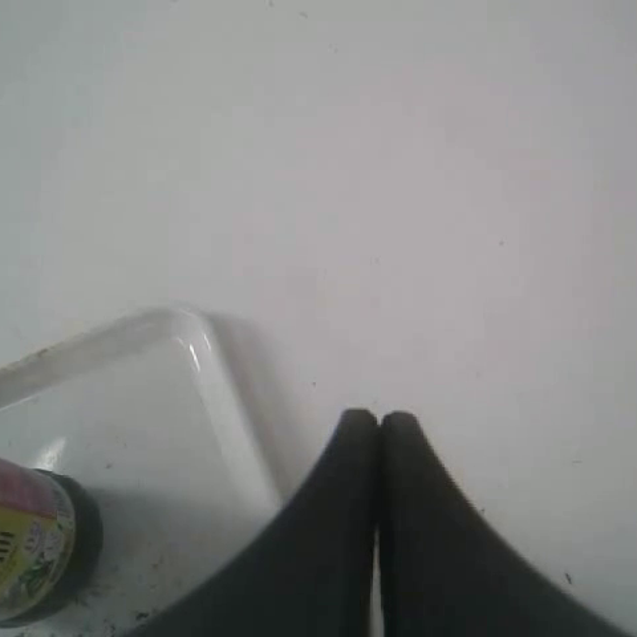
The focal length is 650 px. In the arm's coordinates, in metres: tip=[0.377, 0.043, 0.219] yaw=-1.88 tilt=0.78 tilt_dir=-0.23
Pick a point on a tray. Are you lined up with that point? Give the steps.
Tray: at (129, 408)
Spot straight below the gripper: (401, 542)
Offset right in the picture ≈ -0.141 m
Offset up in the picture ≈ 0.064 m
Picture right, in the arm's axes = (cos(yaw), sin(yaw)) = (cos(-1.88), sin(-1.88)) = (-0.304, -0.953)
Picture up, in the arm's axes = (-sin(yaw), cos(yaw)) = (0.953, -0.304)
Move = offset right · picture right + offset up · picture up = -0.141 · (-0.304, -0.953) + 0.064 · (0.953, -0.304) = (0.104, 0.115) m
New position = tip + move = (0.377, 0.043) + (0.104, 0.115) = (0.481, 0.158) m
Length of the move = √(0.104² + 0.115²) = 0.155 m
Lined up (within 0.02 m)? 0.155 ≥ 0.02, so no
